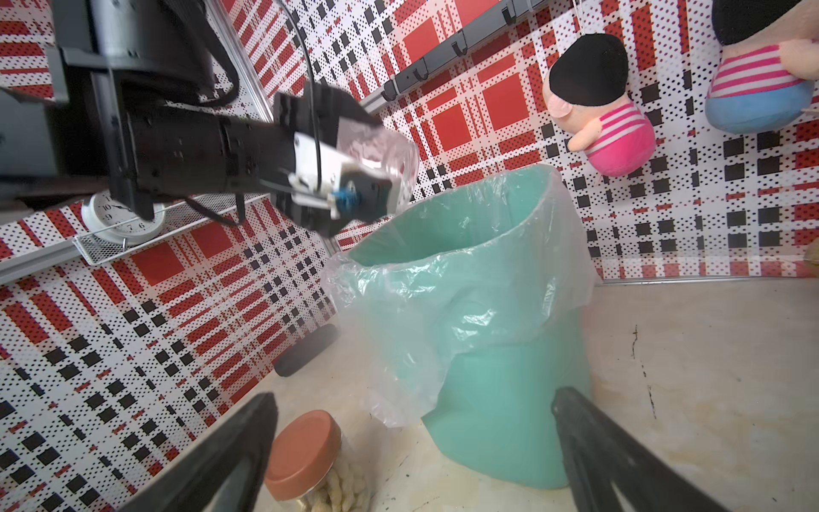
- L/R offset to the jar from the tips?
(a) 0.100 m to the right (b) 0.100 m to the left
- b
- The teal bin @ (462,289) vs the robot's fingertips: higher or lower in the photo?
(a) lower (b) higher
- b
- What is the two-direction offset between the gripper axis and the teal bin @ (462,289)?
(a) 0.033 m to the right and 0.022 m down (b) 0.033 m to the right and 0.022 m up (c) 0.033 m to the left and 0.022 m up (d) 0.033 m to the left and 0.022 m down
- a
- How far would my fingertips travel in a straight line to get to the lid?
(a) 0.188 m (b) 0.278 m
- b
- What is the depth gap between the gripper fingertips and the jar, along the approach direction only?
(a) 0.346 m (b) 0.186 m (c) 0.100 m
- c
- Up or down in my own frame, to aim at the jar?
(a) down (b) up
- a
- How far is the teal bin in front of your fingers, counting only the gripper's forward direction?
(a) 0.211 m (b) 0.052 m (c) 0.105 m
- c
